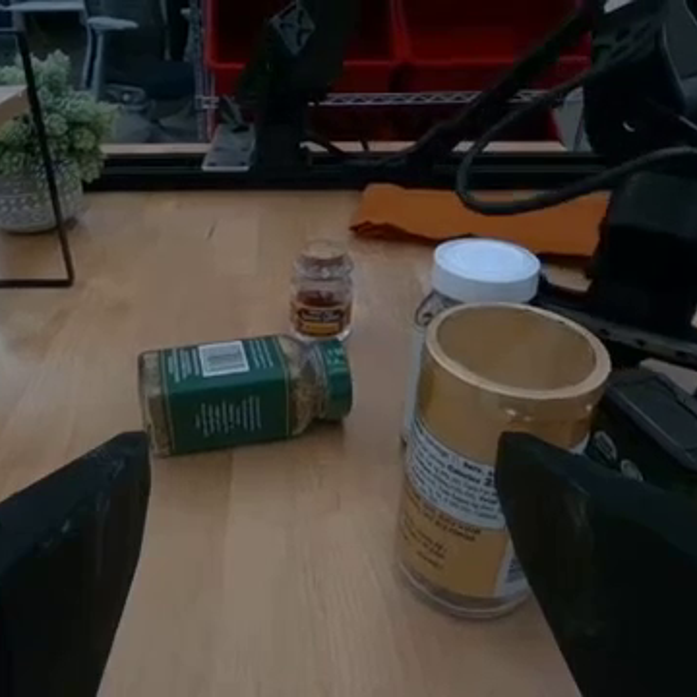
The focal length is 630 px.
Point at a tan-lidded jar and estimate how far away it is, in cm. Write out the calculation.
Location: (512, 364)
Edge pixels: (434, 602), (532, 309)
Size in pixels = sqrt((532 - 434)**2 + (602 - 309)**2) = 309 px
Actual size ~ 11.7 cm
Distance from the camera = focal length * actual size / size in pixels = 630 * 11.7 / 309 = 23.9 cm
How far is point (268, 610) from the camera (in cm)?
24.8
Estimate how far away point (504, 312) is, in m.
0.221
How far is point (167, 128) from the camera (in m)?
2.971
